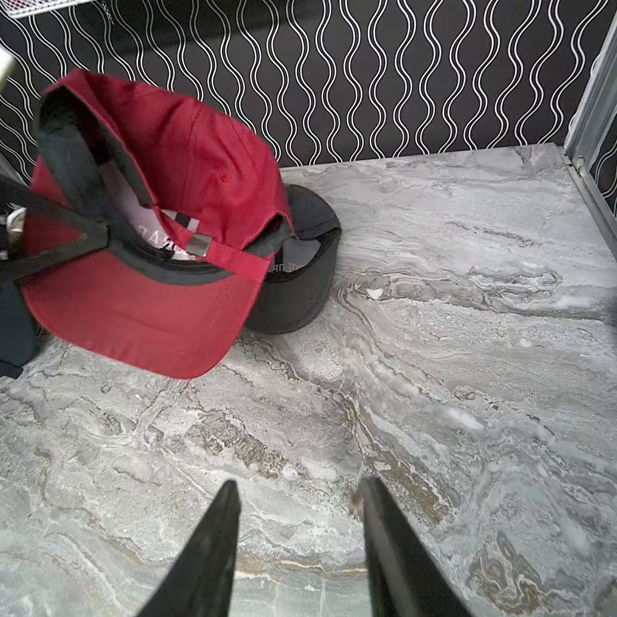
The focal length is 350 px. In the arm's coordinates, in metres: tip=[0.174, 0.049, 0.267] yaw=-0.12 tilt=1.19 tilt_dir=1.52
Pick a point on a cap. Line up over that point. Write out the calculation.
Cap: at (152, 163)
Going straight down, the gripper lands at: (358, 585)
Error right in the picture ~ -0.144 m
Error up in the picture ~ 0.264 m
Picture right, in the arm's axes = (cos(yaw), sin(yaw)) = (cos(-0.12), sin(-0.12)) = (0.993, -0.120)
Picture up, in the arm's axes = (-sin(yaw), cos(yaw)) = (0.120, 0.993)
Move = error right * picture right + error up * picture up = -0.144 * (0.993, -0.120) + 0.264 * (0.120, 0.993) = (-0.111, 0.279) m
Goal = tip + move = (0.174, 0.049) + (-0.111, 0.279) = (0.063, 0.328) m
Length of the move = sqrt((-0.111)**2 + 0.279**2) = 0.300 m
Already lined up (within 0.02 m)? 0.300 >= 0.02, so no
